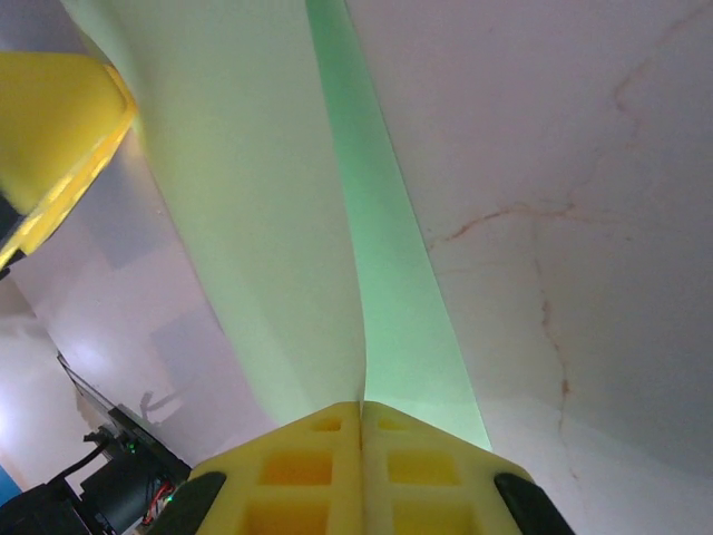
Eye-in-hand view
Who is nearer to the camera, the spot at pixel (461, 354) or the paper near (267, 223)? Going with the spot at pixel (461, 354).
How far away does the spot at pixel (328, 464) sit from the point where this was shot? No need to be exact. Approximately 3 inches.
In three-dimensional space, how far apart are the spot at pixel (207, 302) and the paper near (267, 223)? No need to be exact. About 3 inches, straight-line.
